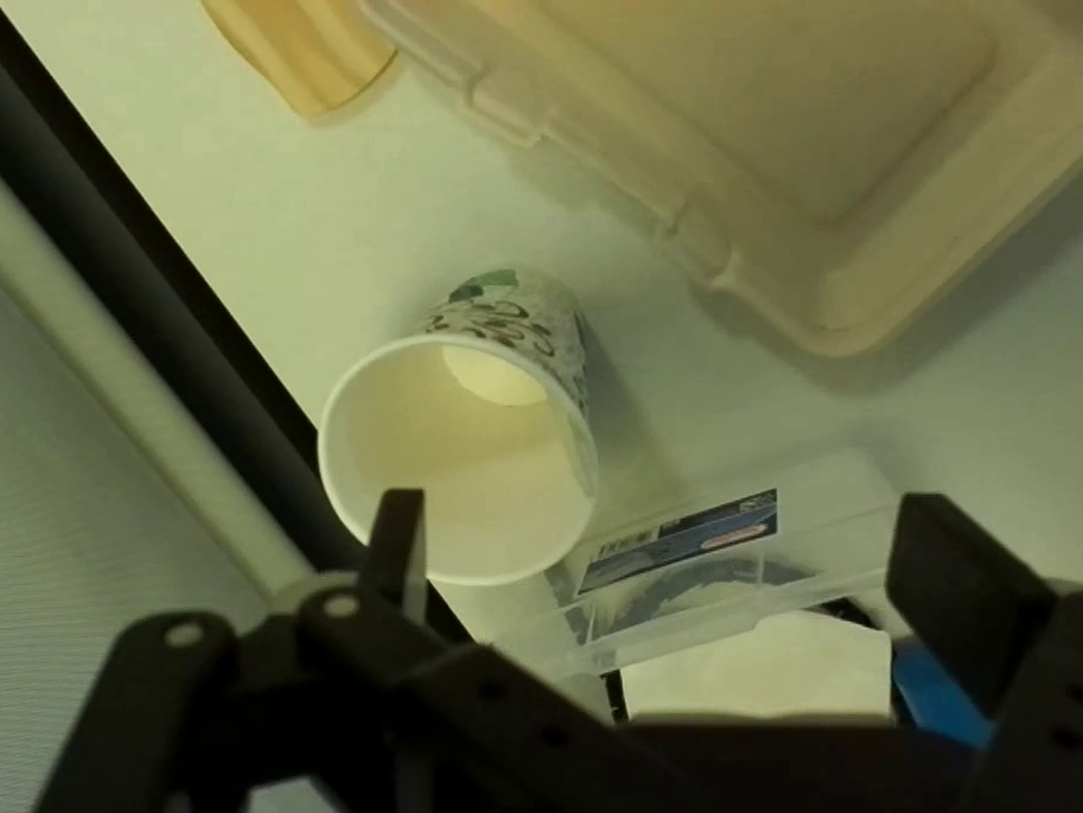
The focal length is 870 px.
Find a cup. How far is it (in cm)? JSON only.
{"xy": [457, 407], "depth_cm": 36.1}
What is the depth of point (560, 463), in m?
0.311
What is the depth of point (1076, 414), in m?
0.340
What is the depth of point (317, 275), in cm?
37.6
